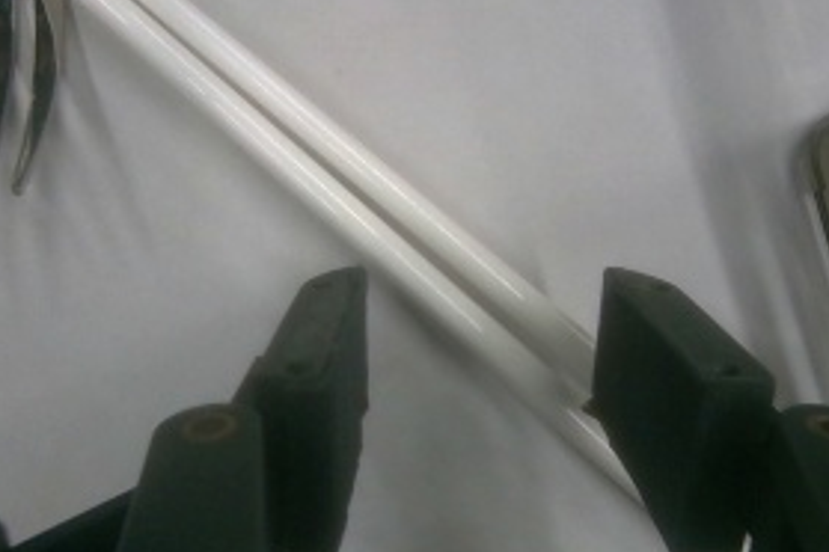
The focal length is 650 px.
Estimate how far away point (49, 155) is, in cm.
10.6
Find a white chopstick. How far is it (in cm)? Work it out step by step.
Location: (545, 327)
Endpoints: (312, 208), (364, 150)
Span in the image = √((364 − 312)² + (208 − 150)²) = 78 px
Actual span ≈ 1.4 cm
Distance = focal length × actual span / span in the image = 650 × 1.4 / 78 = 11.7 cm
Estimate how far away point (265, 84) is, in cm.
11.3
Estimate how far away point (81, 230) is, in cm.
10.7
